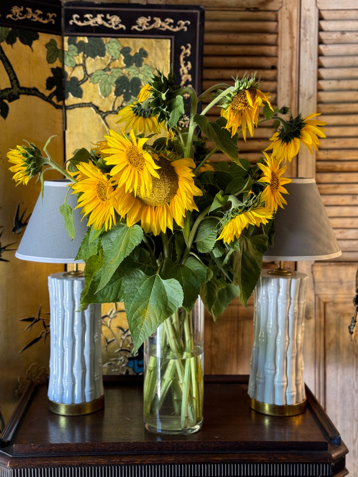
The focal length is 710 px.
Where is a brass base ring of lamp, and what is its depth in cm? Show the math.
Location: (278, 408)
Edges: (249, 406), (305, 409)
Size in the image = sqrt((305 - 249)^2 + (409 - 406)^2) = 56 px
Physical size: about 13.1 cm
Distance = focal length * physical size / size in the image = 710 * 13.1 / 56 = 166.1 cm
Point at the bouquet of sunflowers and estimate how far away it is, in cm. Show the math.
Location: (177, 212)
Edges: (148, 412), (210, 87)
Size in the image = sqrt((210 - 148)^2 + (412 - 87)^2) = 331 px
Physical size: about 65.2 cm
Distance = focal length * physical size / size in the image = 710 * 65.2 / 331 = 139.9 cm
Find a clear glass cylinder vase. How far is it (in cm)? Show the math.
Location: (175, 374)
Edges: (168, 434), (183, 308)
Size in the image = sqrt((183 - 168)^2 + (434 - 308)^2) = 127 px
Physical size: about 27.5 cm
Distance = focal length * physical size / size in the image = 710 * 27.5 / 127 = 153.7 cm
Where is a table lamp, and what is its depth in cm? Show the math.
Location: (288, 302)
Edges: (270, 414), (307, 180)
Size in the image = sqrt((307 - 270)^2 + (414 - 180)^2) = 237 px
Physical size: about 55.1 cm
Distance = focal length * physical size / size in the image = 710 * 55.1 / 237 = 165.1 cm
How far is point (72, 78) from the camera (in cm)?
193.1
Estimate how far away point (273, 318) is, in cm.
165.4
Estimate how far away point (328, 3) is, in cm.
202.1
